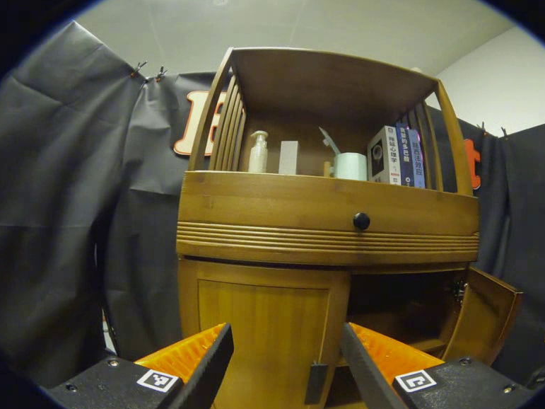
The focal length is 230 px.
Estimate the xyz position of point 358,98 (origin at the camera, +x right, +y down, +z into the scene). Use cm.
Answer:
(24.5, -36.6, 57.2)

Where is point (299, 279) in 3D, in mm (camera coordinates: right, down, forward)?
(37, 121, 302)

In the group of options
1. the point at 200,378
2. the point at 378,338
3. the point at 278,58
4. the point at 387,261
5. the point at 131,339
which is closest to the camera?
the point at 200,378

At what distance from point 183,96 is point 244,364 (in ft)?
3.119

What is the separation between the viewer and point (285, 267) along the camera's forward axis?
0.308 m

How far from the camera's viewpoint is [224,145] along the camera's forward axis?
519 millimetres

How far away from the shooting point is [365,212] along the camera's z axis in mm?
306

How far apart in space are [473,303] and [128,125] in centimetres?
109.3

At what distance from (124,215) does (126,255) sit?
148 mm

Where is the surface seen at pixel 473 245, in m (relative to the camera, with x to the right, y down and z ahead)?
(0.377, 0.079, 0.294)

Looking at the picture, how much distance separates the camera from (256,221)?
309 mm

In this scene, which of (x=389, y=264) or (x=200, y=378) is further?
(x=389, y=264)

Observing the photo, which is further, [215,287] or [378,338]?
[215,287]

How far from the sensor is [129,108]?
0.621m

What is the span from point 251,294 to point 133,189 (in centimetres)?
59.1

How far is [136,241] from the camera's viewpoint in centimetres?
65.6

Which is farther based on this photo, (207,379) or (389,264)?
(389,264)

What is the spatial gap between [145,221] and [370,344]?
75.6cm

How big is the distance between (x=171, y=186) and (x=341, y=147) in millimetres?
575

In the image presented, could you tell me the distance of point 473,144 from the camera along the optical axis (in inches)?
29.29

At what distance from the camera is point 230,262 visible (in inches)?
12.25

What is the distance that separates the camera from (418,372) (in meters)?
0.052

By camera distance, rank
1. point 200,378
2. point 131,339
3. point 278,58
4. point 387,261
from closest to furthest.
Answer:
point 200,378 → point 387,261 → point 278,58 → point 131,339
